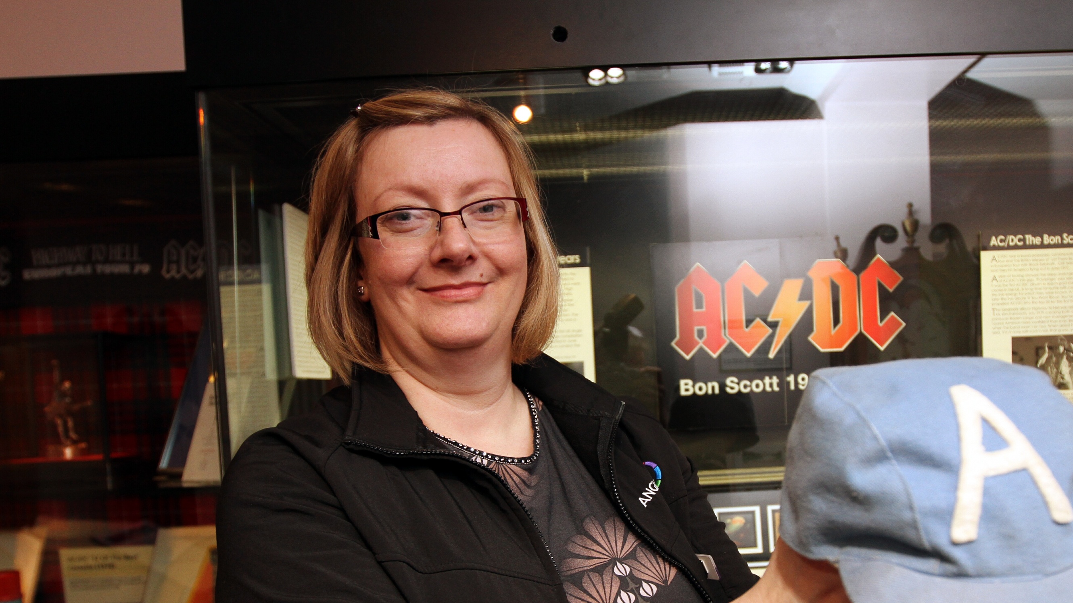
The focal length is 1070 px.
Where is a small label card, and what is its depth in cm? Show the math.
Location: (105, 574)
Edges: (64, 577), (149, 570)
Apparent span = √((149 - 64)² + (577 - 570)²) = 85 px
Actual span ≈ 17.1 cm
Depth = focal length · actual span / apparent span = 1070 · 17.1 / 85 = 215.3 cm
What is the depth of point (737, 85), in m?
1.736
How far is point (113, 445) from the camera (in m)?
2.141
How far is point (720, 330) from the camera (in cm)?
183.2
